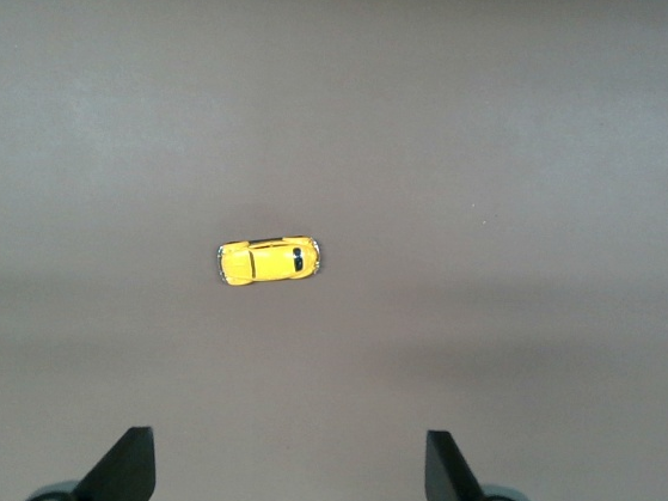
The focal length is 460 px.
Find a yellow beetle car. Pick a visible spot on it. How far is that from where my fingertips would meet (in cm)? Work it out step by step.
Where the fingertips would meet: at (294, 440), depth ≈ 16.4 cm
Yellow beetle car: at (269, 262), depth ≈ 49.3 cm
Ahead = object depth - fingertip depth = 49.3 - 16.4 = 32.9 cm
Right of the fingertips ≈ -4.8 cm
Down from the fingertips ≈ -7.0 cm
Distance = sqrt(ahead^2 + right^2 + down^2) = sqrt(32.9^2 + (-4.8)^2 + (-7.0)^2) = 34.0 cm
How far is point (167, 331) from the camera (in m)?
0.543
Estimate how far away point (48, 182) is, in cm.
51.2
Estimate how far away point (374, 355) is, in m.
0.549
